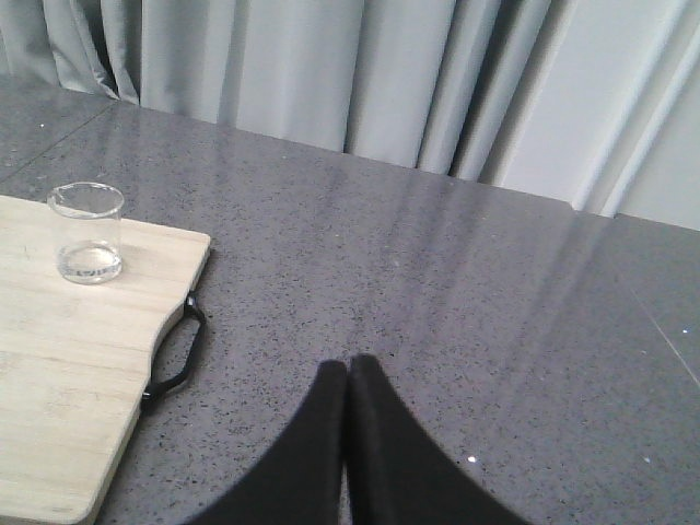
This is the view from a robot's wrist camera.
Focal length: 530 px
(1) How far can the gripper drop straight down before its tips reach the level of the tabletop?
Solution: 7.7 inches
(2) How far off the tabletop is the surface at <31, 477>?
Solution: 0.7 inches
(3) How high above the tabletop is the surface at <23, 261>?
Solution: 0.7 inches
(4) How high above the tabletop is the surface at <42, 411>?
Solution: 0.7 inches
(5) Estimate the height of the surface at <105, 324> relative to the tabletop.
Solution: 0.7 inches
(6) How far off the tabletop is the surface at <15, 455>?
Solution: 0.7 inches
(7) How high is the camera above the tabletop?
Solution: 11.1 inches
